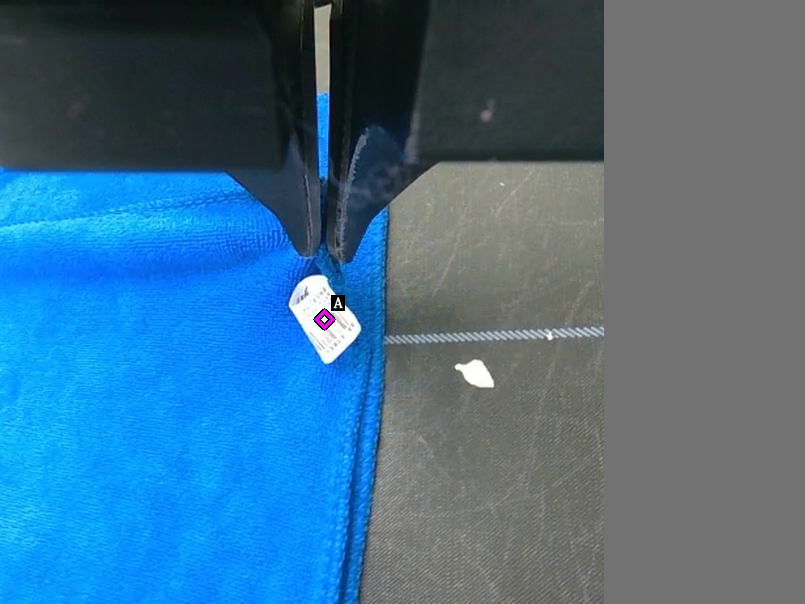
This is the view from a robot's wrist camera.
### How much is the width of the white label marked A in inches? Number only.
0.6

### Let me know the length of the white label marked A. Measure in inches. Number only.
1.0

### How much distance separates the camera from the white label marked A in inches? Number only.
6.2

